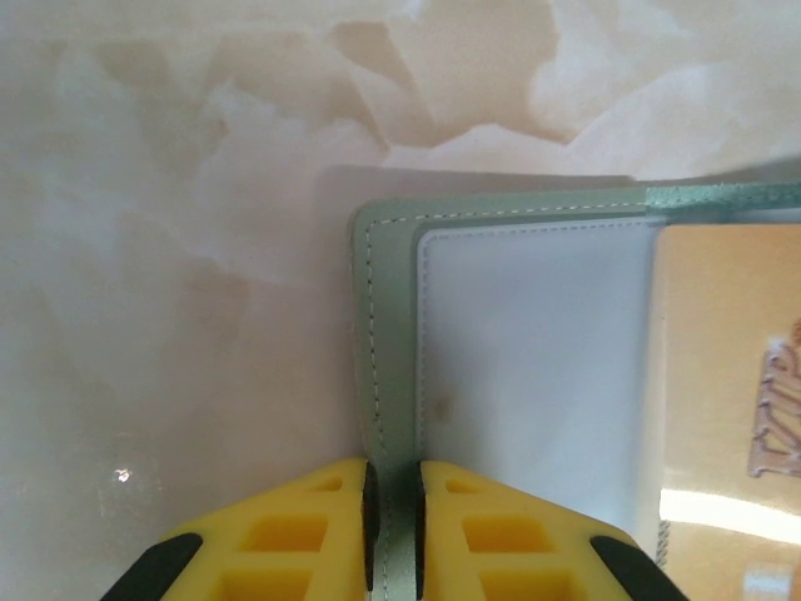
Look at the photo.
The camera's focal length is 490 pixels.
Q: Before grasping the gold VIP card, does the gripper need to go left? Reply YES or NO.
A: NO.
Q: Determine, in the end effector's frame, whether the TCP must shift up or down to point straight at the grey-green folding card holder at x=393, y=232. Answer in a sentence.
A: To aim directly at the grey-green folding card holder at x=393, y=232, the end effector must shift, in its own frame, up.
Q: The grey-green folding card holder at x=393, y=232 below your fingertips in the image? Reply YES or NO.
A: NO.
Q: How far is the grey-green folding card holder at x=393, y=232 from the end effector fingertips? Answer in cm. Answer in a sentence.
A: The Euclidean distance from the gripper fingertips to the grey-green folding card holder is 4.7cm.
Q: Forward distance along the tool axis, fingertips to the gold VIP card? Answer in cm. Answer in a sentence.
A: To be level with the gold VIP card, the gripper must still advance 1.2cm.
